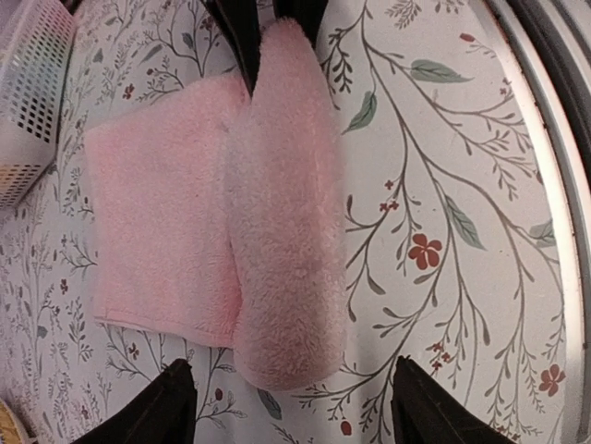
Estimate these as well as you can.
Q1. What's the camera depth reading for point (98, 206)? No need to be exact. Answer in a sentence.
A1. Relative to the camera, point (98, 206) sits at a depth of 196 millimetres.

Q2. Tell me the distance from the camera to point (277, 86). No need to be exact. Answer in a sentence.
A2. In camera coordinates, point (277, 86) has a depth of 125 millimetres.

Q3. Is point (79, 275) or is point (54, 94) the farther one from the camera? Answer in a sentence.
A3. Looking at point (79, 275) and point (54, 94), the one further back is point (54, 94).

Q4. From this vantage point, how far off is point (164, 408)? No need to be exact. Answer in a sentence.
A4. The distance from the camera to point (164, 408) is 69 millimetres.

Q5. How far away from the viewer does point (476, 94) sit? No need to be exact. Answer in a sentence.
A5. As far as I can tell, point (476, 94) is 133 millimetres from the camera.

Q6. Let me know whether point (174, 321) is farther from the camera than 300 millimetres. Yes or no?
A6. no

